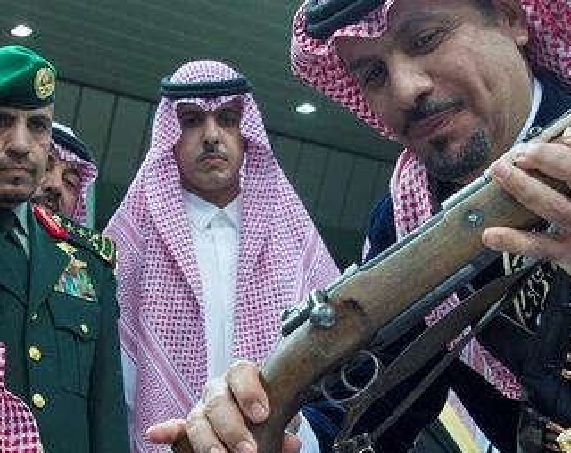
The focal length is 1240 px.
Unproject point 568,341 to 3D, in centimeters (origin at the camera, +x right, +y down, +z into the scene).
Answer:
(34, 14, 147)

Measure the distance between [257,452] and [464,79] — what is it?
1.89 ft

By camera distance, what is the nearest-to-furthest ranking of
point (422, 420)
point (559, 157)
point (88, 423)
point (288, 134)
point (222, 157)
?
1. point (559, 157)
2. point (422, 420)
3. point (88, 423)
4. point (222, 157)
5. point (288, 134)

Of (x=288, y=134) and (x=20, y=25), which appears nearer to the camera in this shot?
(x=20, y=25)

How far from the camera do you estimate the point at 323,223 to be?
668 inches

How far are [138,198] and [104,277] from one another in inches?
23.8

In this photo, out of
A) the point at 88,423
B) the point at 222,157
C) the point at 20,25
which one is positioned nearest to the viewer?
the point at 88,423

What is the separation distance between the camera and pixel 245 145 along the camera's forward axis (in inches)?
165

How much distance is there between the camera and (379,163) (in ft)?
57.2

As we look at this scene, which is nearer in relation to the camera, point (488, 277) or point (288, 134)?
point (488, 277)

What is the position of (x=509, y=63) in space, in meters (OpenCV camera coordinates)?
(0.31, -0.23, 1.72)

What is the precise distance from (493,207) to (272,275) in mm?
2457

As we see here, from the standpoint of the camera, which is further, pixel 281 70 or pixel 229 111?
pixel 281 70

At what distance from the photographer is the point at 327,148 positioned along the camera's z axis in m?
16.7

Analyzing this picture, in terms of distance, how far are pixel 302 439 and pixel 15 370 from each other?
1609 mm

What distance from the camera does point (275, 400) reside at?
4.92ft

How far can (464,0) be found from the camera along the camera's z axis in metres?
1.76

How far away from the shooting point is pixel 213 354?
3728 mm

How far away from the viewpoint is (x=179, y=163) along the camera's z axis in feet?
13.4

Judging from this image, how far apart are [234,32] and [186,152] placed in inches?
309

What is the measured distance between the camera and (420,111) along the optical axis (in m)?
1.69

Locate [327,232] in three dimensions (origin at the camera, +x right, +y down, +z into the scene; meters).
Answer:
(0.56, 0.09, 16.55)

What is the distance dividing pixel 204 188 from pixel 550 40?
2.30 m
